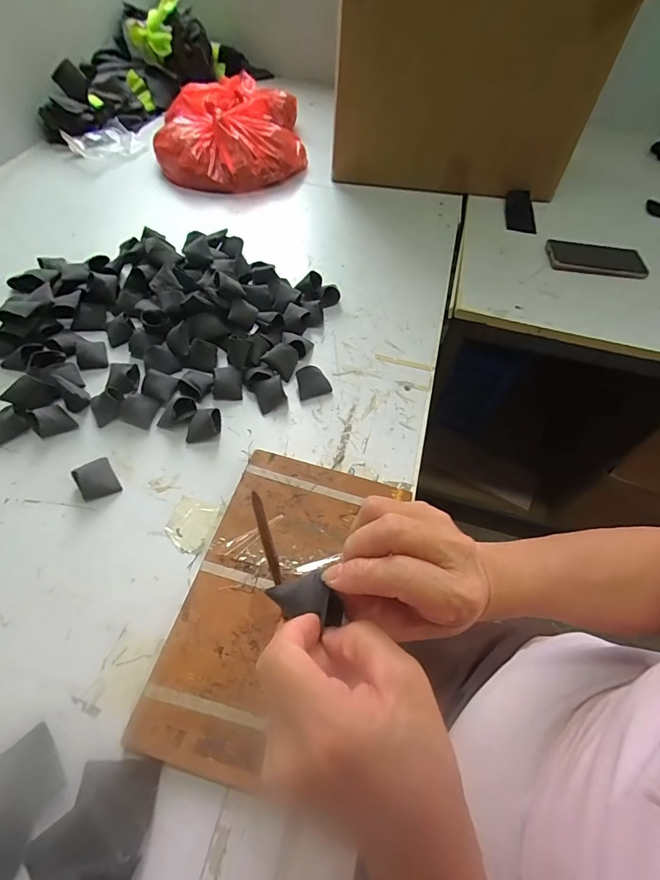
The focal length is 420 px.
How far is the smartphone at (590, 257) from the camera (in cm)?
70.6
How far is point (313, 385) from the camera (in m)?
0.509
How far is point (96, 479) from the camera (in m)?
0.423
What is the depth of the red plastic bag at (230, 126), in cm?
84.9
